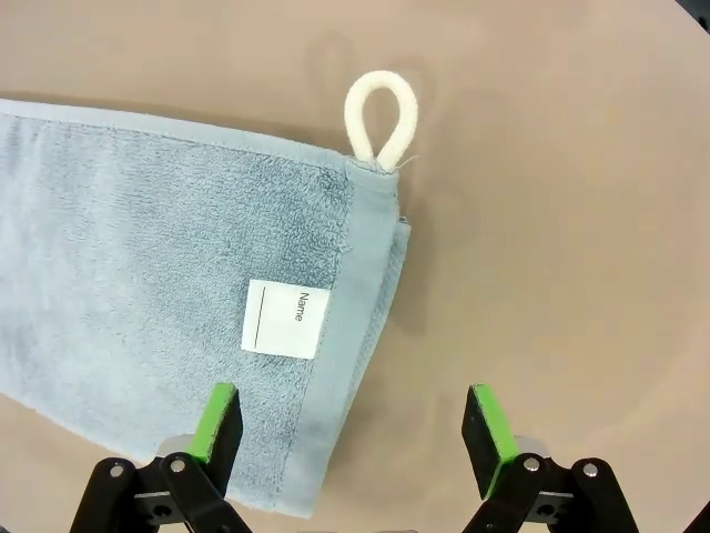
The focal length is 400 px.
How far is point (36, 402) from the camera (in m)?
0.181
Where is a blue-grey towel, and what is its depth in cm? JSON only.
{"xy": [145, 254], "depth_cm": 15.7}
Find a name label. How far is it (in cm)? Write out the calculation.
Pixel: (285, 320)
Endpoints: (245, 314), (322, 325)
Span in the image = √((322 - 245)² + (325 - 314)²) = 78 px
Actual span ≈ 3.3 cm
Distance = focal length · actual span / span in the image = 400 · 3.3 / 78 = 16.9 cm
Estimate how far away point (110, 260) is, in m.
0.158
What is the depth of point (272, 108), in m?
0.144
